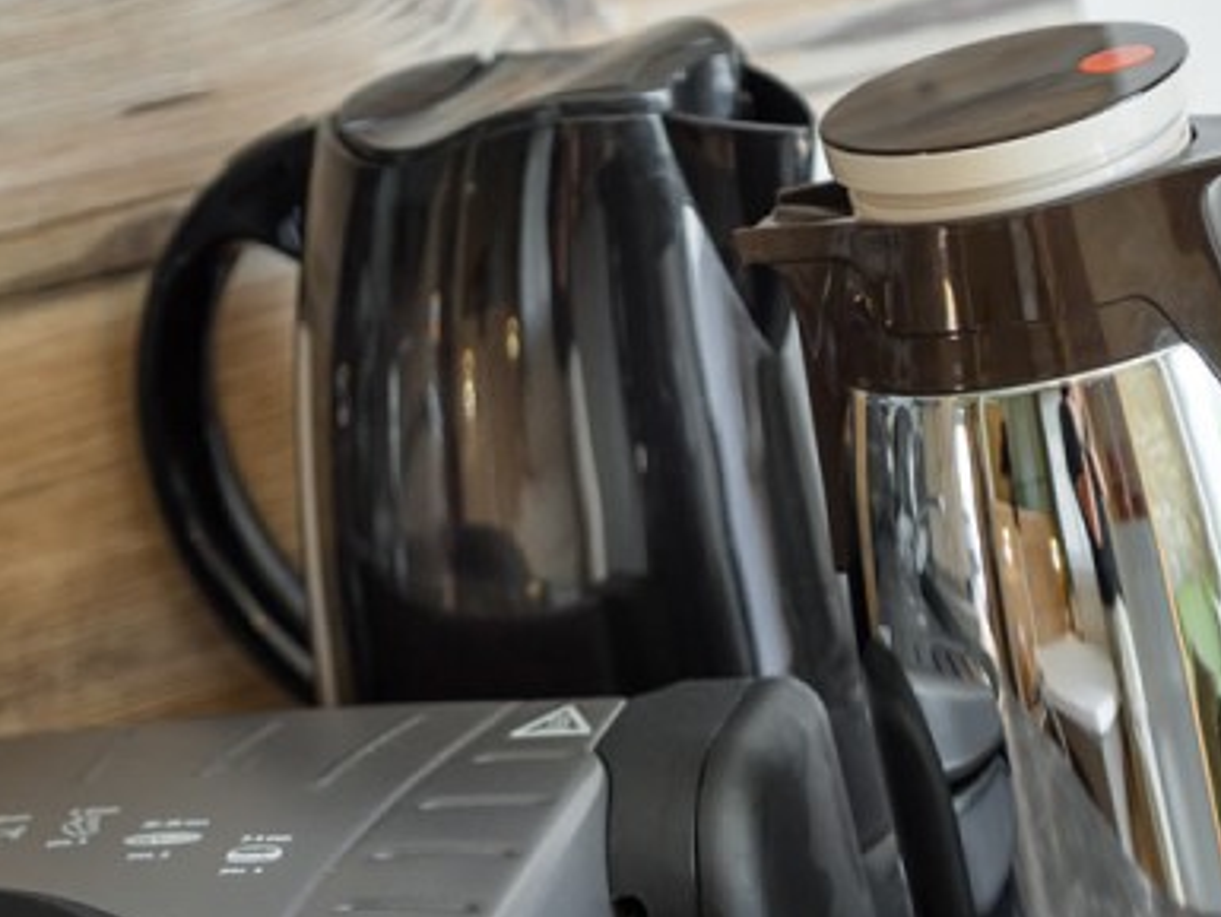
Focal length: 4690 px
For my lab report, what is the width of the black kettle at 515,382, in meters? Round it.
Roughly 0.2 meters
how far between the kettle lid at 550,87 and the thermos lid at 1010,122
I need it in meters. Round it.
Roughly 0.2 meters
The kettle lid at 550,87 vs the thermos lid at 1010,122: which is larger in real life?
The kettle lid
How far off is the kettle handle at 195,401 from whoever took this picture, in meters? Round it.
Roughly 1.4 meters
